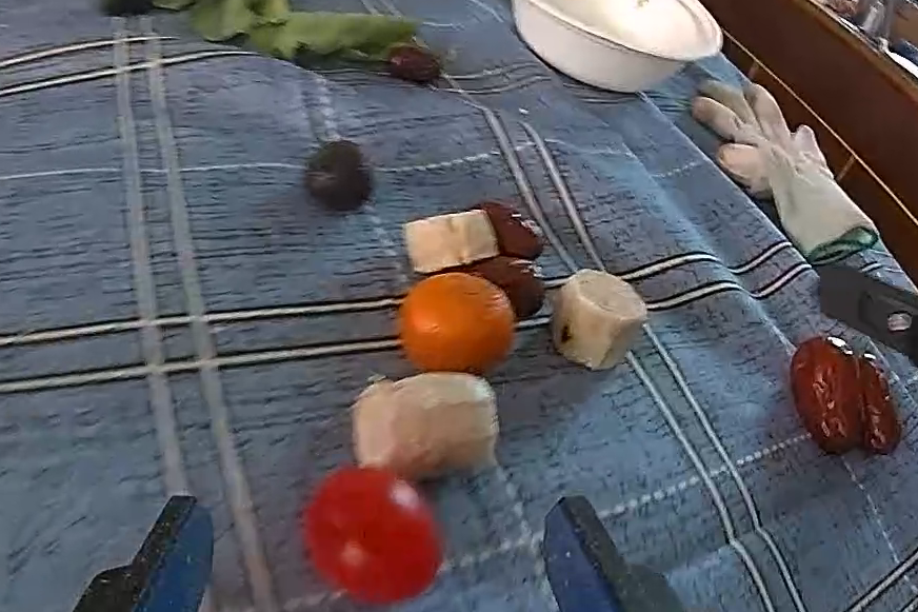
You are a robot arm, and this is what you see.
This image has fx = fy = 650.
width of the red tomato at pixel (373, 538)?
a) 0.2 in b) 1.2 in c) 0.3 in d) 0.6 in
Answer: b)
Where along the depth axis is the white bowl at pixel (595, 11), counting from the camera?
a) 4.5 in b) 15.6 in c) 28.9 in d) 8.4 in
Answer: b)
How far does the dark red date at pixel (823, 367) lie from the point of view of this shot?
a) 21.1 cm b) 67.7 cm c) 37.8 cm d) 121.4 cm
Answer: a)
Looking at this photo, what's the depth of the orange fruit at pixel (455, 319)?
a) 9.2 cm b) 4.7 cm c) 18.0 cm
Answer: c)
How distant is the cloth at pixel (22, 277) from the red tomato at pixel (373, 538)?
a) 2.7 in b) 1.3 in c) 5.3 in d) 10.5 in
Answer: c)
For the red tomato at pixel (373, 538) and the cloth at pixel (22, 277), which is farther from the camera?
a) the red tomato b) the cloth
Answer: b)
